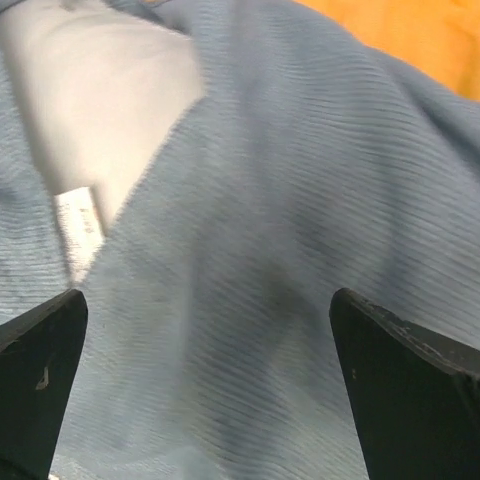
estimated depth of the white pillow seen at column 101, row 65 - 8.7 in.
the small tag seen at column 77, row 217 left/right of gripper - Left.
the small tag seen at column 77, row 217 depth value - 8.2 in.
the white pillow side-to-side offset relative to the gripper - Left: 2.2 in.
